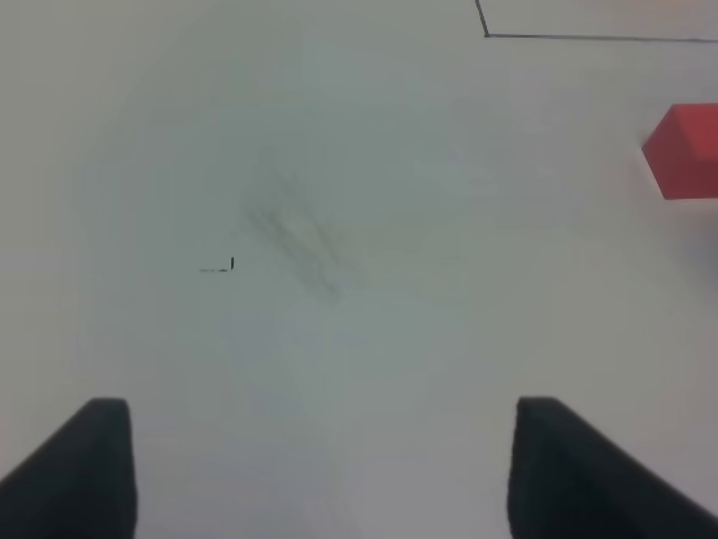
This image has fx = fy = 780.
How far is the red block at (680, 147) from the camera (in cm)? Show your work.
Actual size: about 5.5 cm
Edges: (680, 104), (680, 198)
Apparent size = 198 - 104 = 94 px
Distance from the camera = focal length * actual size / apparent size = 780 * 5.5 / 94 = 45.6 cm
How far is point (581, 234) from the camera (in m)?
0.458
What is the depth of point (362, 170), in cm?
47.3
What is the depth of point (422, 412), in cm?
38.4
